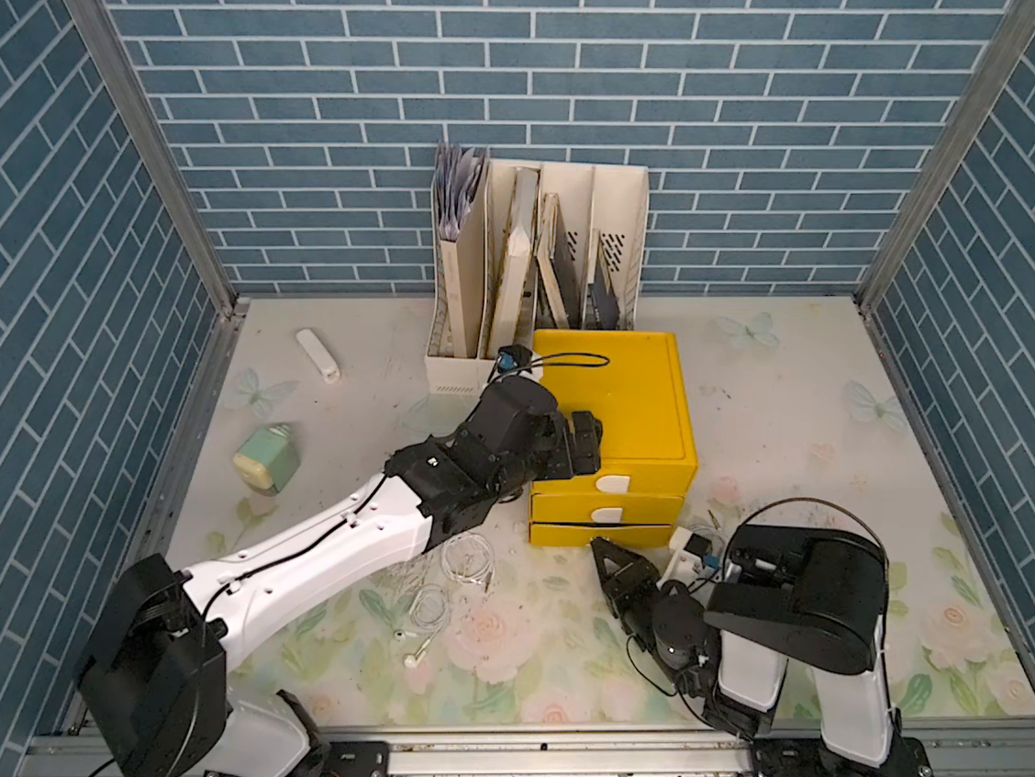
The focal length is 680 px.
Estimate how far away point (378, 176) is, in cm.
108.0
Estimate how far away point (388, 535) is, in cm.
52.0
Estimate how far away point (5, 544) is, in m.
0.73
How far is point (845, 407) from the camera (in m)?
1.09
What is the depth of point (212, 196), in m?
1.11
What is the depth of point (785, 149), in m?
1.04
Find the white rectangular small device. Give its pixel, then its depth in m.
(328, 370), 1.095 m
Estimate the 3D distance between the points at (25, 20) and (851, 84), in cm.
105.5
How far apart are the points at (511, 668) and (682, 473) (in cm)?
32.5
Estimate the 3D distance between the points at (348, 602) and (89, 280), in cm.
53.9
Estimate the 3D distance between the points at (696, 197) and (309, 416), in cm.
72.4
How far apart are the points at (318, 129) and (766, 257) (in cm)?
78.6
